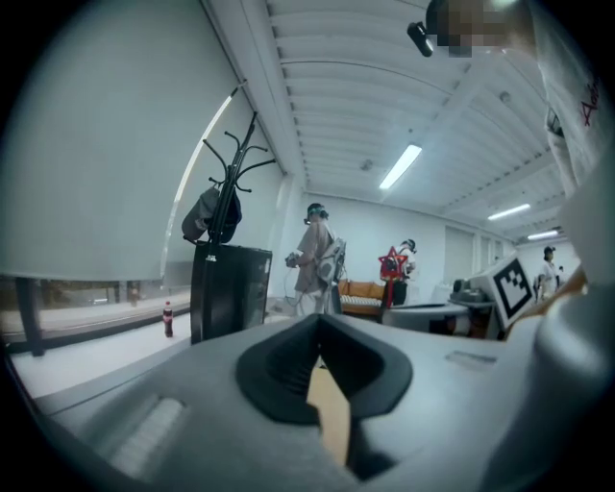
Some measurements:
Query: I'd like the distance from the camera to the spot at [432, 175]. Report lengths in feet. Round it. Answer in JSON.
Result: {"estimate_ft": 7}
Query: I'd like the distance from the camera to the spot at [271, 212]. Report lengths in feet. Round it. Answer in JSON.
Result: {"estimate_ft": 7}
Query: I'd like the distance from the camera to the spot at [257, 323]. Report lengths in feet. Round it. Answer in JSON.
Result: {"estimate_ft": 3}
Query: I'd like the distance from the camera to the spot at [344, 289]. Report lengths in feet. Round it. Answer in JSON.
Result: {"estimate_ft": 9}
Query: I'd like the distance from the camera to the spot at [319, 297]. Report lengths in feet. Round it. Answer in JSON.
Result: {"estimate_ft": 4}
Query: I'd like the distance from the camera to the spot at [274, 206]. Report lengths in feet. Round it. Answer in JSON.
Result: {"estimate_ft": 8}
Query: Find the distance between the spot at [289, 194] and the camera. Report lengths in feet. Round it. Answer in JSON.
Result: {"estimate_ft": 8}
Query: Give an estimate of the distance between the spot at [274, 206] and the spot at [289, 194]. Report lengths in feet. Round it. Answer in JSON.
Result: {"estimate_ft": 1}
